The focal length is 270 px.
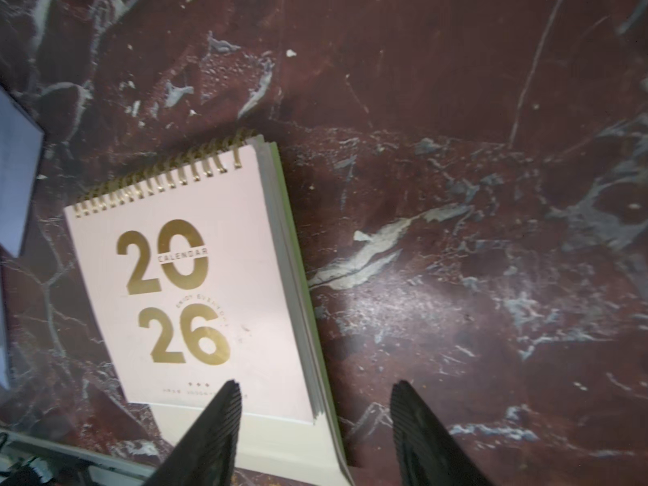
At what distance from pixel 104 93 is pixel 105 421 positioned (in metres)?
0.323

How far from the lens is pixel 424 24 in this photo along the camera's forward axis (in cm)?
12.5

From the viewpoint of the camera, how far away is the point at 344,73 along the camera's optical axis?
0.140 m

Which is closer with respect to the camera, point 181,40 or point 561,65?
point 561,65

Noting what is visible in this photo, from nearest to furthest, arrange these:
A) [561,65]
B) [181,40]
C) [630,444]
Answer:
[561,65] → [630,444] → [181,40]

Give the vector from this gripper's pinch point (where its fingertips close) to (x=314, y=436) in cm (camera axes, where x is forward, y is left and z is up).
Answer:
(8.0, 0.4, -6.6)

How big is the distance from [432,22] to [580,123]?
0.074 meters

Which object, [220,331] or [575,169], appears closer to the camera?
[575,169]

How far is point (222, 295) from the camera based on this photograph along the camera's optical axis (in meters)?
0.144

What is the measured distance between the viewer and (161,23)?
167 mm

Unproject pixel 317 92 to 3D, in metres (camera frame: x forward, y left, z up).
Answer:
(0.147, 0.004, 0.076)

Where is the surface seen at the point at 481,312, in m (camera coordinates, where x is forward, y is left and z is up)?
(0.145, -0.081, -0.033)

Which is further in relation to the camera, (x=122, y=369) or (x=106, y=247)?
(x=122, y=369)

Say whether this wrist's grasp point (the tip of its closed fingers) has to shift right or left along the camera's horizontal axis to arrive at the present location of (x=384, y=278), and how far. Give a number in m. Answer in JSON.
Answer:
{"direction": "right", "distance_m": 0.037}

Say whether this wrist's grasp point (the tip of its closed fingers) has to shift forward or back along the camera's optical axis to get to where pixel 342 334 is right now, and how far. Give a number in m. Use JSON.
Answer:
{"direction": "forward", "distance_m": 0.080}

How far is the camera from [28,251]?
0.914ft

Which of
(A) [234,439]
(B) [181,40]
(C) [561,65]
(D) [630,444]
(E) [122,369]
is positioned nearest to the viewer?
(A) [234,439]

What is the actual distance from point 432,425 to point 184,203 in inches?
5.41

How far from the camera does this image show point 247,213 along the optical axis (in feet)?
0.428

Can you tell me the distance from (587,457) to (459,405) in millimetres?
60

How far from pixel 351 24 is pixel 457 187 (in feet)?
0.299

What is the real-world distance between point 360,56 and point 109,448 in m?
0.449

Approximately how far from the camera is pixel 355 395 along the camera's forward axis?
0.183 metres

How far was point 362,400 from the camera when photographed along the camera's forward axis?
182 mm

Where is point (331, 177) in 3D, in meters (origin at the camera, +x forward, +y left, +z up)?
(0.155, -0.004, 0.035)

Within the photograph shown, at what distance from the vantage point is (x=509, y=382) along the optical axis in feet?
0.488

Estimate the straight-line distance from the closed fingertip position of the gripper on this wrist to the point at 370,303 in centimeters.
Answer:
7.7
